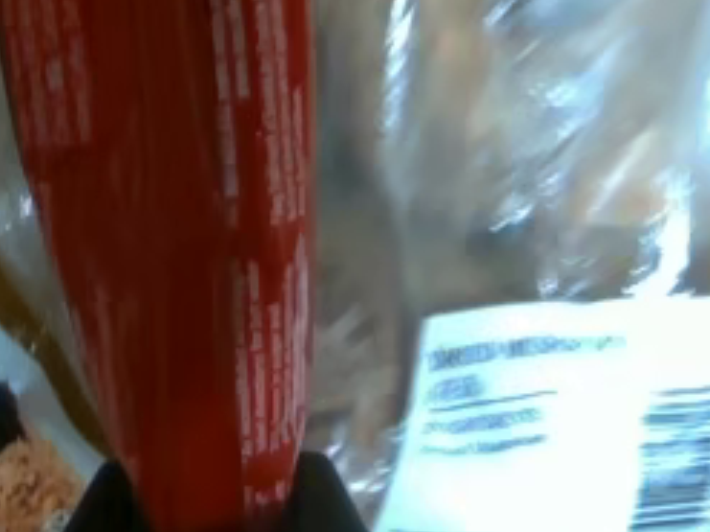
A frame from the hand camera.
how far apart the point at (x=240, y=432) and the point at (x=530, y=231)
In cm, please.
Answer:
4.5 cm
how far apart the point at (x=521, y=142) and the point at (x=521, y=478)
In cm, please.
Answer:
3.9 cm
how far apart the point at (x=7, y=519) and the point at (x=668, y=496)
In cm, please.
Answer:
8.3 cm
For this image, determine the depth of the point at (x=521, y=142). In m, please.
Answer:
0.112 m
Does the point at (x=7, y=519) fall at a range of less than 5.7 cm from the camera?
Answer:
Nope
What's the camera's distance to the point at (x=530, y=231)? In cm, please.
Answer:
11.4 cm
